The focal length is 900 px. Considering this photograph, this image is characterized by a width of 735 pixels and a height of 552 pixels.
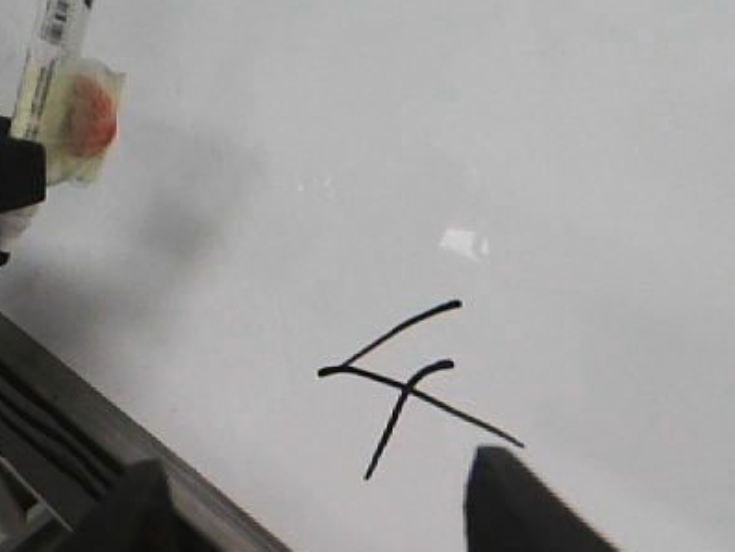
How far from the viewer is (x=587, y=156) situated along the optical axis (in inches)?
11.52

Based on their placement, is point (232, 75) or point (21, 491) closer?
point (232, 75)

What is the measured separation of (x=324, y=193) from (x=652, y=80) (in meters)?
0.129

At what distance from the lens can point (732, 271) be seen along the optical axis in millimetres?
264

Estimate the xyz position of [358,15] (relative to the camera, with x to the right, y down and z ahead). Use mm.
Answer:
(-4, -101, 353)

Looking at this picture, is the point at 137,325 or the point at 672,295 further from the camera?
the point at 137,325

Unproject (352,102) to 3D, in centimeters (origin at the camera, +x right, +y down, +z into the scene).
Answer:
(-0.6, -6.7, 35.0)

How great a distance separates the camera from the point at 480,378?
0.309 meters

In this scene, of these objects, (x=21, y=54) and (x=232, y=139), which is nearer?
(x=232, y=139)

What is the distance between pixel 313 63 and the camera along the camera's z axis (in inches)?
14.31

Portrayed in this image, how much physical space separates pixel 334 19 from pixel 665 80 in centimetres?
13.7

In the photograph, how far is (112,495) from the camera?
98mm

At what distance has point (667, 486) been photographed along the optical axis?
27.0cm

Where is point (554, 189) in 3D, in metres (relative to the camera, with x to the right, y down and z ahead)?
(0.060, -0.028, 0.298)

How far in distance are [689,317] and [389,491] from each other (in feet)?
0.398

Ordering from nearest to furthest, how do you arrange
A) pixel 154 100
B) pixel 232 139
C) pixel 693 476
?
pixel 693 476
pixel 232 139
pixel 154 100

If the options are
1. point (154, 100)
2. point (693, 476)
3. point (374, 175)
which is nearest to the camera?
point (693, 476)

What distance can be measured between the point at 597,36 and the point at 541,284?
0.265 feet

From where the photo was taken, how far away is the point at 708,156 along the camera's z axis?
0.271 meters

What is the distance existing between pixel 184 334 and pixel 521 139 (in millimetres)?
174

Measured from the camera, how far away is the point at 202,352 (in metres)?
0.387

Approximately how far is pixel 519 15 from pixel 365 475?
17.0 cm

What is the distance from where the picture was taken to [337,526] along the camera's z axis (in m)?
0.338
